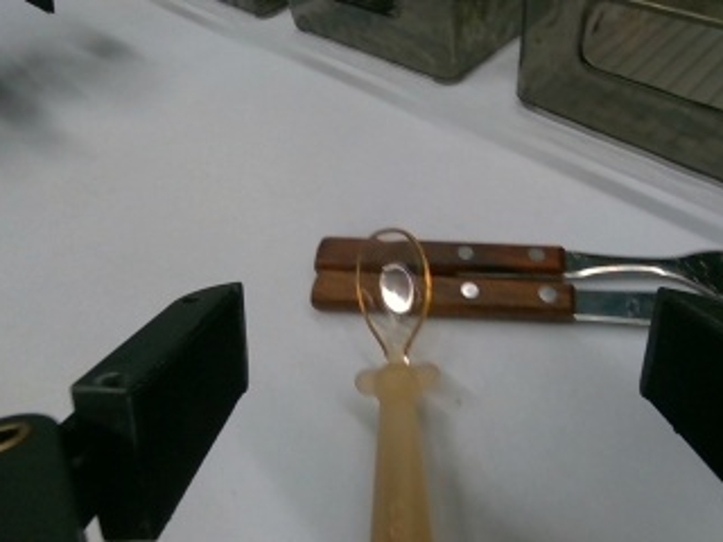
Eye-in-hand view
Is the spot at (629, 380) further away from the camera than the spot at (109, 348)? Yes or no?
No.
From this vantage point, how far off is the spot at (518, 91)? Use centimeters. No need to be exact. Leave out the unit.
25
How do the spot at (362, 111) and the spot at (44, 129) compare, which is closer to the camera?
spot at (362, 111)
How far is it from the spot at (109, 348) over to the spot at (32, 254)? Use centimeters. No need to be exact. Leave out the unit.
9
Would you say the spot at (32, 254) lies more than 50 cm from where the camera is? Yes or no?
No.
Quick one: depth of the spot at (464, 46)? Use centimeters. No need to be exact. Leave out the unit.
26
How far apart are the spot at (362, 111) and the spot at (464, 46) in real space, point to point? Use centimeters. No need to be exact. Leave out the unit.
7
